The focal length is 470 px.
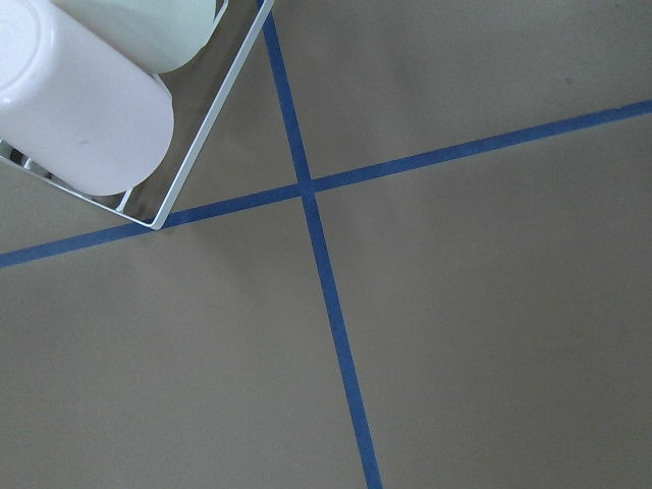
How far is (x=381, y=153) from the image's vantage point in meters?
0.349

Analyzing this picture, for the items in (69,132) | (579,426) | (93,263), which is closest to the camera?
(69,132)

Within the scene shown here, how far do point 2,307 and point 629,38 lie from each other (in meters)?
0.505

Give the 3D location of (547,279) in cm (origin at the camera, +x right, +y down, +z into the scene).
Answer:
(15.6, 2.3, 33.4)

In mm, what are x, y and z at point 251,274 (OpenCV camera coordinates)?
(-54, 20, 342)

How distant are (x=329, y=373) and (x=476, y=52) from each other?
26.0 centimetres

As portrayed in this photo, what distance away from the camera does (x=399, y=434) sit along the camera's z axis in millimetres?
325

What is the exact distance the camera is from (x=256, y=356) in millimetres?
335

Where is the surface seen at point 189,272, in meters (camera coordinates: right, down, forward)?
(-0.099, 0.018, 0.344)

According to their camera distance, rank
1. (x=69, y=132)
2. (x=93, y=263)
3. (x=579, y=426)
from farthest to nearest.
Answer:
(x=93, y=263), (x=579, y=426), (x=69, y=132)

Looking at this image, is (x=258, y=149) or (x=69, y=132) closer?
(x=69, y=132)

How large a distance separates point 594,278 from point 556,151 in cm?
9.5

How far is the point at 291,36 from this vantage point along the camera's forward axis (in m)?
0.362

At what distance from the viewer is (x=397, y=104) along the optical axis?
353 millimetres

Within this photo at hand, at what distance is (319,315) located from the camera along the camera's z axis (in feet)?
1.105

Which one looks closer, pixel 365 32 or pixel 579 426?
pixel 579 426

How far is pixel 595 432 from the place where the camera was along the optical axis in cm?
32.0

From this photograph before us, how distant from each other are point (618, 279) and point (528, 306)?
0.067 metres

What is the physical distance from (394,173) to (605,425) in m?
0.226

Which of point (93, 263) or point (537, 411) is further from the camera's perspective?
point (93, 263)

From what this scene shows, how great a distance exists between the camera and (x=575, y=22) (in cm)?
35.5

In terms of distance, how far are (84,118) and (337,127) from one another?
18.7cm

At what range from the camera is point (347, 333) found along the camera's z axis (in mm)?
335
